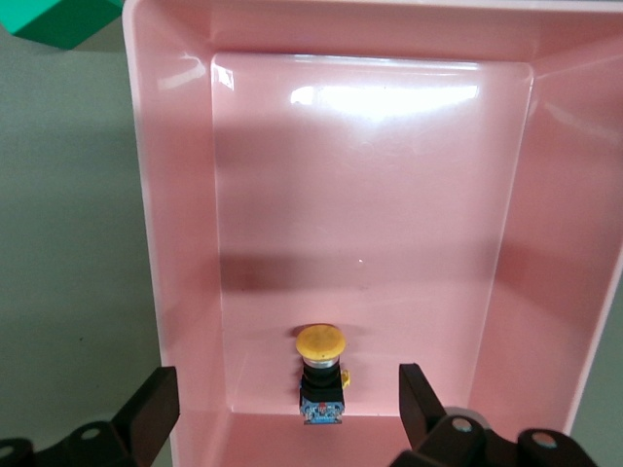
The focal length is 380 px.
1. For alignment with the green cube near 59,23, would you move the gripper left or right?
left
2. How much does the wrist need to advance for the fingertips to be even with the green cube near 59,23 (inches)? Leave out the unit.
2.9
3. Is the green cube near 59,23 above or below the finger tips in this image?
Above
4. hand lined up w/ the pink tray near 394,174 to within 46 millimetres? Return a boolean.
False
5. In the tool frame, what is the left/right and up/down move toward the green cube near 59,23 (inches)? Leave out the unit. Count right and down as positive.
-5.3, -6.9
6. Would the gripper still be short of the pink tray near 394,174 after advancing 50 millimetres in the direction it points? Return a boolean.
True
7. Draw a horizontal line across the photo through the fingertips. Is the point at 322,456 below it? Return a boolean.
True
